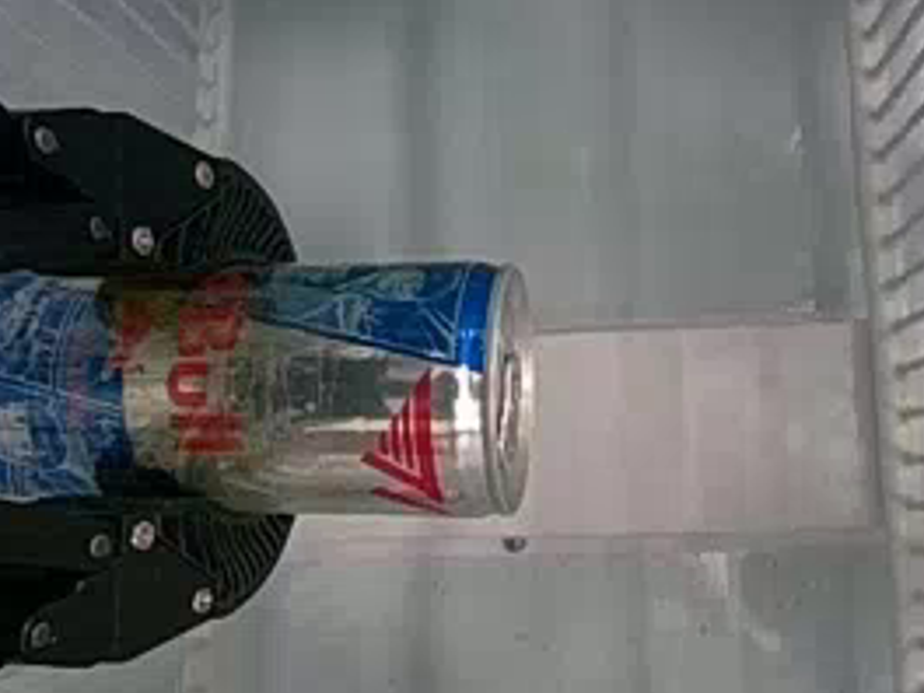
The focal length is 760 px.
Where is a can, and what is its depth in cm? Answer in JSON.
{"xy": [390, 386], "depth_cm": 13.6}
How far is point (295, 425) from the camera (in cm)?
13.9
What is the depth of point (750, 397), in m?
0.307
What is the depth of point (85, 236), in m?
0.121
